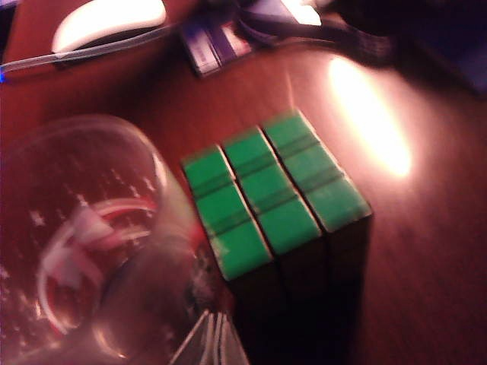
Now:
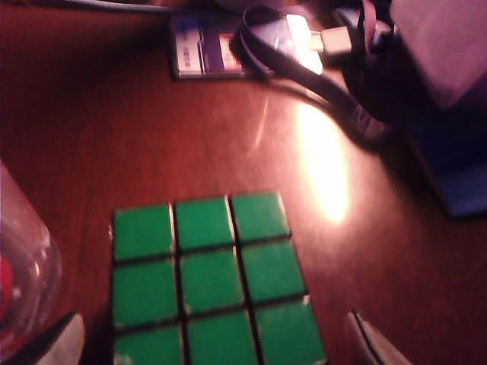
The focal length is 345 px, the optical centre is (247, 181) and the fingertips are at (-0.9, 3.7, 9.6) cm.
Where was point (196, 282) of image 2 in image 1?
[257, 191]
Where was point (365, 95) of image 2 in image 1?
[365, 24]
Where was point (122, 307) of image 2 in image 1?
[209, 221]
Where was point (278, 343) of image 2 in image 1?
[330, 210]
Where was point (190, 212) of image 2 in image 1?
[237, 149]
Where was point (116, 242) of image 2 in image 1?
[191, 184]
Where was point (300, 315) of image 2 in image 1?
[341, 188]
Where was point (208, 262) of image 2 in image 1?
[261, 176]
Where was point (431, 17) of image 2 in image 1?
out of view
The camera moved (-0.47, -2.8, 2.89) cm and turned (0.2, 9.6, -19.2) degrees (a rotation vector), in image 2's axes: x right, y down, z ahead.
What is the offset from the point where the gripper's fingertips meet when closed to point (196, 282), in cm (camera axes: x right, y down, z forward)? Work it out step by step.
Same point in image 1: (257, 191)
Lens distortion: small
Corrected for the turn = (257, 191) rotated by (-0.2, -9.6, 19.2) degrees = (196, 185)
Shift in y = 185 - 282 = -97 px
Pixels from centre = 185 - 181 = 4 px
Depth = (focal length · move down - pixels from centre · move ahead) / shift = (345 · (-2.8) - 4 · 2.89) / (-97) = (-966 - 11.56) / (-97) = -977.56 / (-97) = 10.1 cm
Right of the camera = (x - centre x) · depth / focal length = (196 - 247) · 10.1 / 345 = -1.5 cm
Down from the camera = (y - centre y) · depth / focal length = (282 - 181) · 10.1 / 345 = 3.0 cm
From the fingertips = (right, down, depth) - fingertips = (-1.5, 3.0, 10.1) - (-0.9, 3.7, 9.6) = (-0.6, -0.7, 0.5) cm
If I closed now, would that point be between the fingertips? maybe
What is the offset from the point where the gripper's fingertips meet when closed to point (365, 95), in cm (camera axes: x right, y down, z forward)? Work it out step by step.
Same point in image 1: (365, 24)
Lens distortion: small
Corrected for the turn = (365, 24) rotated by (-0.2, -9.6, 19.2) degrees = (346, 69)
Shift in y = 69 - 95 = -26 px
Pixels from centre = 69 - 181 = -112 px
Depth = (focal length · move down - pixels from centre · move ahead) / shift = (345 · (-2.8) - (-112) · 2.89) / (-26) = (-966 - (-323.68)) / (-26) = -642.32 / (-26) = 24.7 cm
Right of the camera = (x - centre x) · depth / focal length = (365 - 247) · 24.7 / 345 = 8.4 cm
Down from the camera = (y - centre y) · depth / focal length = (95 - 181) · 24.7 / 345 = -6.2 cm
From the fingertips = (right, down, depth) - fingertips = (8.4, -6.2, 24.7) - (-0.9, 3.7, 9.6) = (9.3, -9.9, 15.1) cm
If I closed now, would that point be between the fingertips? no
